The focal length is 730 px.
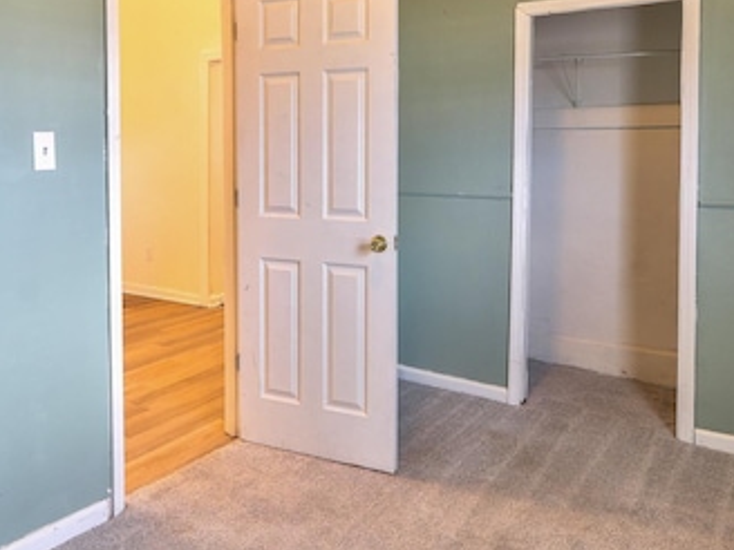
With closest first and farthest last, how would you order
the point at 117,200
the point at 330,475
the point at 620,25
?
the point at 117,200 < the point at 330,475 < the point at 620,25

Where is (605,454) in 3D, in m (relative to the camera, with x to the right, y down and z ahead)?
(1.00, 0.76, 3.23)

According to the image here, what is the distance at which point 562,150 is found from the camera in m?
4.48

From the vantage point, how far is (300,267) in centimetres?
301

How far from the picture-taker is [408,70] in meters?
3.91

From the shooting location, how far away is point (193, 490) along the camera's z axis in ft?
9.05

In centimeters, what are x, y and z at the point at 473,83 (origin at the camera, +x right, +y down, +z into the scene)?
(53, -98, 375)

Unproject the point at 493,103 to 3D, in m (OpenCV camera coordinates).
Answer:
(0.62, -0.86, 3.71)

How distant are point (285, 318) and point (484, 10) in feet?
6.13

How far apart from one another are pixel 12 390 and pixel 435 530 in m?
1.46

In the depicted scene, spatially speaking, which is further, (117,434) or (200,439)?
(200,439)

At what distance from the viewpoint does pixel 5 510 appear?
2.20 metres

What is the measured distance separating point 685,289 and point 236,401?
2038 millimetres

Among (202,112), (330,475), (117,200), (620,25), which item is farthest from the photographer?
(202,112)

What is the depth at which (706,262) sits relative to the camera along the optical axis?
3.28m

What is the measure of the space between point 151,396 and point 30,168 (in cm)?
191

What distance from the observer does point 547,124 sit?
14.8 ft

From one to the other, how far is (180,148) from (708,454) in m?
4.54

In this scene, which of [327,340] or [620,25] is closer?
[327,340]

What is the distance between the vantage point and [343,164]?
113 inches

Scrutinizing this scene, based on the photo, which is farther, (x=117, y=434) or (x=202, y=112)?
(x=202, y=112)

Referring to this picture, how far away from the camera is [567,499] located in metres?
2.80

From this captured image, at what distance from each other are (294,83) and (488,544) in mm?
1844
